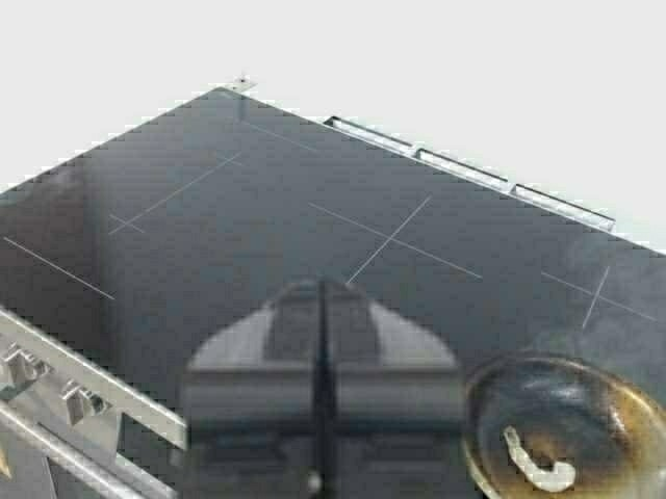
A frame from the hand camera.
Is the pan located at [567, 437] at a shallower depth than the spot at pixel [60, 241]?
Yes
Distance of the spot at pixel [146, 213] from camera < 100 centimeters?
Yes
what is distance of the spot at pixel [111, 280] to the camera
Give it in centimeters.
The depth is 67.4 centimeters.
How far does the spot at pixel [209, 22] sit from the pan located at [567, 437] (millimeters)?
Best guess: 740 millimeters.
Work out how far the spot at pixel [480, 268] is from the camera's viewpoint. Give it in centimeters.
Somewhere near 75.2 centimeters.
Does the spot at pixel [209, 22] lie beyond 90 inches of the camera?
No
